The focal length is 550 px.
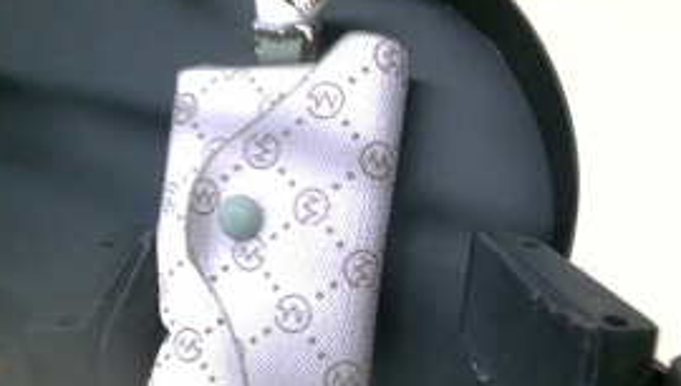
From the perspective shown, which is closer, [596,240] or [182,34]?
[596,240]

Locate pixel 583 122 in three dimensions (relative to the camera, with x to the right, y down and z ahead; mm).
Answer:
(55, -16, 136)

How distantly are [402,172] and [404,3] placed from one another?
43 millimetres

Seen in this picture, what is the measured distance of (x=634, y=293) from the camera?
0.418ft

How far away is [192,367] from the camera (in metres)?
0.13

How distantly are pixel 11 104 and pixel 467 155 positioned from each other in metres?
0.15

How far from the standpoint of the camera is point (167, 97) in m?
0.16

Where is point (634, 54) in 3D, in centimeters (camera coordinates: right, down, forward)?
(6.5, -3.1, 13.5)

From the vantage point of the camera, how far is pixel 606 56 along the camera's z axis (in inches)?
5.39

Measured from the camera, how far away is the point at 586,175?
134 mm

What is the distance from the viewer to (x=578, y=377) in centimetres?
7.1

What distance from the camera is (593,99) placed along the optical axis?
0.446ft

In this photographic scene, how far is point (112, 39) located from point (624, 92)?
0.473ft

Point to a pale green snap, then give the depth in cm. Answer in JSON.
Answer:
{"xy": [238, 218], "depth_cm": 12.9}

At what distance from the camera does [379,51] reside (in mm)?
130

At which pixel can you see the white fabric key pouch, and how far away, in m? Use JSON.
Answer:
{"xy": [278, 271], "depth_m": 0.129}

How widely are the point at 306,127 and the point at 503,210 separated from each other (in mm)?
50

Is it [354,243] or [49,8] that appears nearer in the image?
[354,243]
